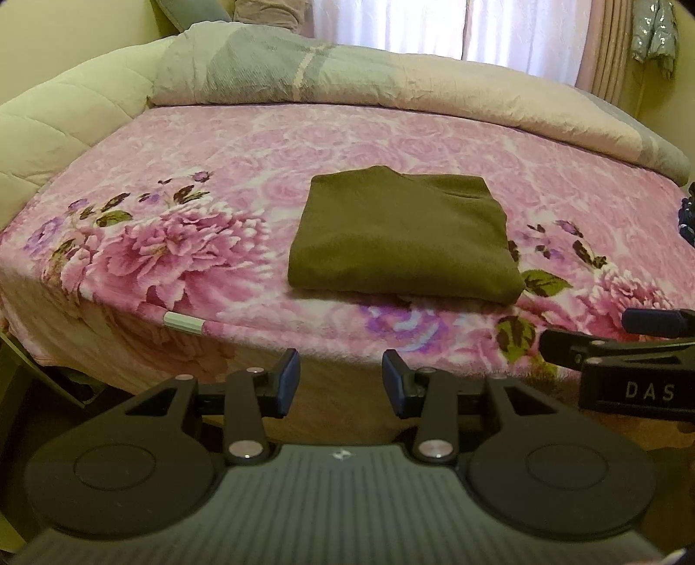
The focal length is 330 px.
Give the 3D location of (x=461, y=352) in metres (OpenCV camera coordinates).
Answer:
(0.111, 0.066, 0.278)

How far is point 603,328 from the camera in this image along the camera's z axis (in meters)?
0.285

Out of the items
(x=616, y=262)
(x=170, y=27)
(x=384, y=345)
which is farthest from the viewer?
(x=170, y=27)

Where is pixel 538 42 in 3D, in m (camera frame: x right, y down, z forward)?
(1.213, -1.448, 1.311)

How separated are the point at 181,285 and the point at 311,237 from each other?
0.510 feet

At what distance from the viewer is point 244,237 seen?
0.390 m

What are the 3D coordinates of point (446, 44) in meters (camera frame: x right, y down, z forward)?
(0.637, -1.405, 1.499)

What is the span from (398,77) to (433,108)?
13.3 centimetres

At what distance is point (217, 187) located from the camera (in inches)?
18.96

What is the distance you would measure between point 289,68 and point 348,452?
985mm

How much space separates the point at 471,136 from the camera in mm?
684

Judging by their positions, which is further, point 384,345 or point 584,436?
point 384,345

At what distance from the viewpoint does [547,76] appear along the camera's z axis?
1.442 metres

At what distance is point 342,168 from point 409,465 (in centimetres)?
52.0

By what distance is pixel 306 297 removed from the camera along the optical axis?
0.321 metres

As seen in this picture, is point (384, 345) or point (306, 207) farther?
point (306, 207)

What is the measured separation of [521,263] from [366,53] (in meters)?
0.982

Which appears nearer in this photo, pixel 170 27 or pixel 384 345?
pixel 384 345

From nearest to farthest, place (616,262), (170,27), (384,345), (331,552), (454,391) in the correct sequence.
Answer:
1. (331,552)
2. (454,391)
3. (384,345)
4. (616,262)
5. (170,27)

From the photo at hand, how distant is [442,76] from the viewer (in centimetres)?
76.6

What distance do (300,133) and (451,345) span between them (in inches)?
22.08

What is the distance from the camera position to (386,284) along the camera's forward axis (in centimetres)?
30.4

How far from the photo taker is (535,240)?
398mm
